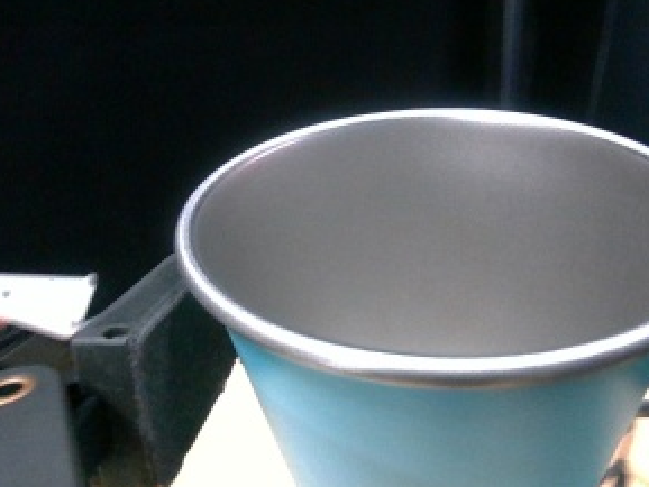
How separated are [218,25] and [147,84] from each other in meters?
0.17

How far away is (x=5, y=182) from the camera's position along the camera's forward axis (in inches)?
30.41

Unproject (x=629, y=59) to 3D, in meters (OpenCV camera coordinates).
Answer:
(0.823, -0.498, 1.220)

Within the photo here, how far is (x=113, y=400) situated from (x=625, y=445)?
334 millimetres

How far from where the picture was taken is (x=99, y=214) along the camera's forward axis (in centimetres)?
86.7

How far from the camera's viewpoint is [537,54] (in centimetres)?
140.9

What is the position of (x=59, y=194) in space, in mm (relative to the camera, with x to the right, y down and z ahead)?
(-413, -78, 820)

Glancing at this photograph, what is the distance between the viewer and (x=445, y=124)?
11.3cm

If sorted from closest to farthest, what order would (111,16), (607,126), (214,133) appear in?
(111,16) < (214,133) < (607,126)

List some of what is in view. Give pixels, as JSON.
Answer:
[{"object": "cup", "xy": [459, 346]}]

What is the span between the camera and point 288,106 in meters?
1.04

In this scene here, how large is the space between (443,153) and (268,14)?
934mm

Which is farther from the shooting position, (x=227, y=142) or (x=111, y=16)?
(x=227, y=142)

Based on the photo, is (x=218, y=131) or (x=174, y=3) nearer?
(x=174, y=3)

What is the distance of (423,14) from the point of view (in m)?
1.20

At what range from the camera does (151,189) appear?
0.91m

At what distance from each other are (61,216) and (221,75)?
363mm

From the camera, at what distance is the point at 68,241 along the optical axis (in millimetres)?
849
